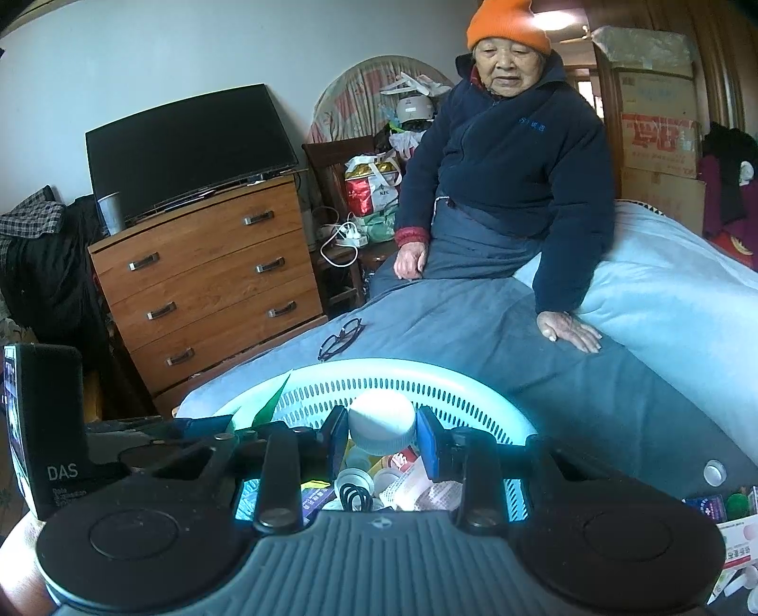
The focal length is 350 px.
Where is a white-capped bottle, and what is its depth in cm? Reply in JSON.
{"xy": [381, 421], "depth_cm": 13.4}
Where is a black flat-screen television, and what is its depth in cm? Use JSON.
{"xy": [189, 147], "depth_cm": 114.7}
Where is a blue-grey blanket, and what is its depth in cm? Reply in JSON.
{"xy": [473, 326], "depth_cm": 70.9}
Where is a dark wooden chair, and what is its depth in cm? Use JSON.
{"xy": [341, 157], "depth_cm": 164.2}
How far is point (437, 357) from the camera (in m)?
0.64
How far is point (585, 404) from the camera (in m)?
0.47
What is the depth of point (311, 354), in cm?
69.1
